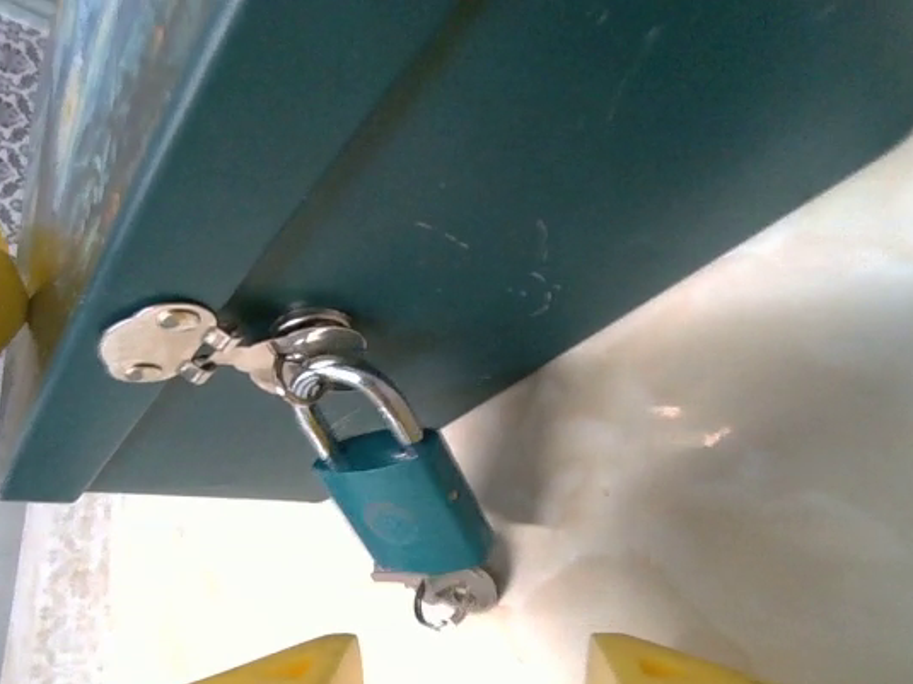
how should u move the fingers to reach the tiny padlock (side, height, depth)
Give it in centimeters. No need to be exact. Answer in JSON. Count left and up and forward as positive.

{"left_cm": 1, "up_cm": 2, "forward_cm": 2}

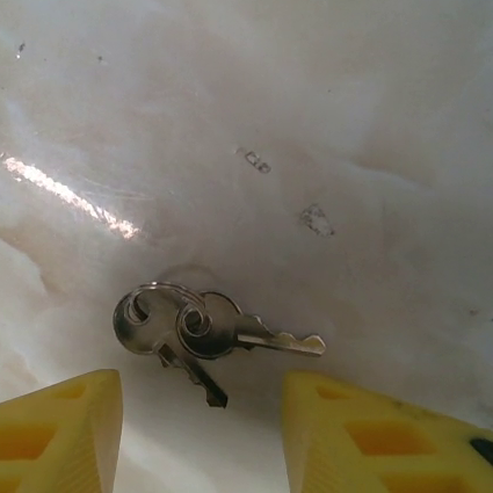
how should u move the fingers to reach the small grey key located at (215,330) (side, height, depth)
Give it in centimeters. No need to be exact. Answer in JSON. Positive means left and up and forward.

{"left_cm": 0, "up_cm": 1, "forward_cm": 1}

